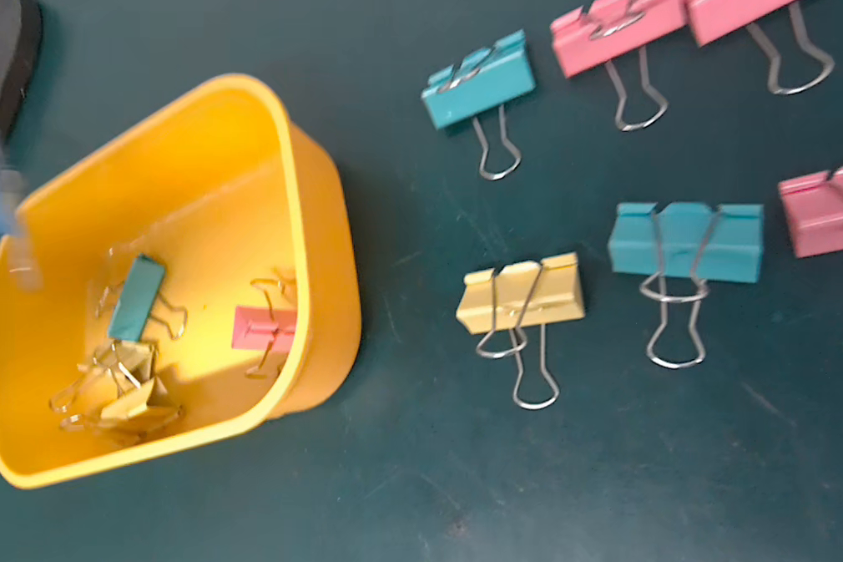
Horizontally in the image, the yellow clip at (556,300) is, relative to the blue clip at (734,250), to the left.
The translation of the pink binder clip at (633,17) that puts it where the yellow clip at (556,300) is, in camera coordinates, is 0.035 m left, 0.111 m down and 0.009 m back.
The pink binder clip at (633,17) is the target; the vertical direction the blue clip at (734,250) needs to travel in the image is up.
